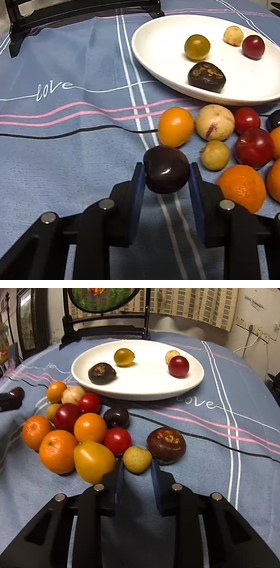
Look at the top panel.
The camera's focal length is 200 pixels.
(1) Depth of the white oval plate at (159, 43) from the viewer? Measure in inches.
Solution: Roughly 12 inches
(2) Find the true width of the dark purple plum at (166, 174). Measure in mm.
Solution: Roughly 26 millimetres
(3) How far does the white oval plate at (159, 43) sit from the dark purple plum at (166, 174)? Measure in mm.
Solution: Roughly 257 millimetres
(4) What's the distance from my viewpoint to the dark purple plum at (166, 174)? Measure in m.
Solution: Roughly 0.11 metres
